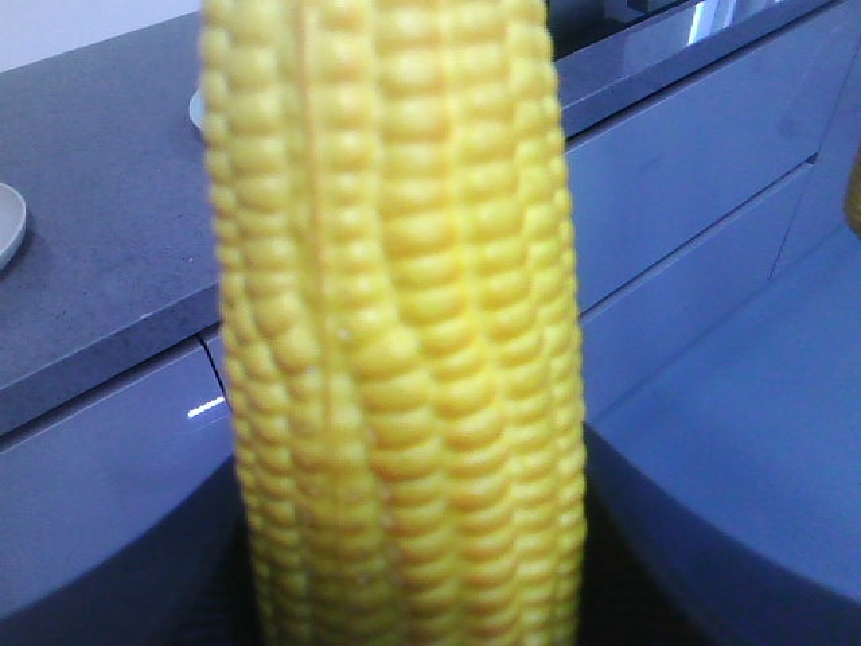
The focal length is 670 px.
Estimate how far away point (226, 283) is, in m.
0.080
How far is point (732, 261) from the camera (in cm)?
120.0
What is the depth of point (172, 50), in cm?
89.9
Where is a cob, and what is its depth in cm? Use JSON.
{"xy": [390, 198], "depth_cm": 7.0}
